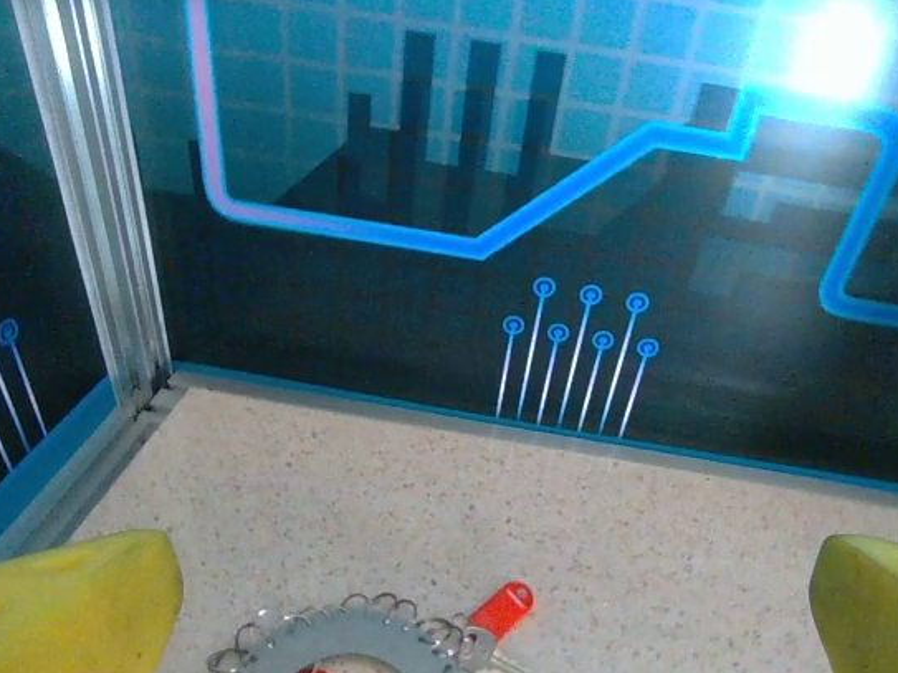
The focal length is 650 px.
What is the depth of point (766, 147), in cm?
42.9
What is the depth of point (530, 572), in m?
0.432
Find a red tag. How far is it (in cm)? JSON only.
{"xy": [505, 610], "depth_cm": 40.1}
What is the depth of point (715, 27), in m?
0.394
